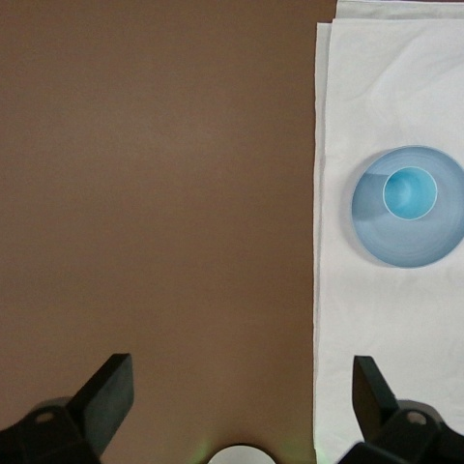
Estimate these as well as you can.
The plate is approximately 19.9 centimeters in width.
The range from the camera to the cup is 60.9 centimeters.
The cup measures 8.1 centimeters across.
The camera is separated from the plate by 61.7 centimeters.
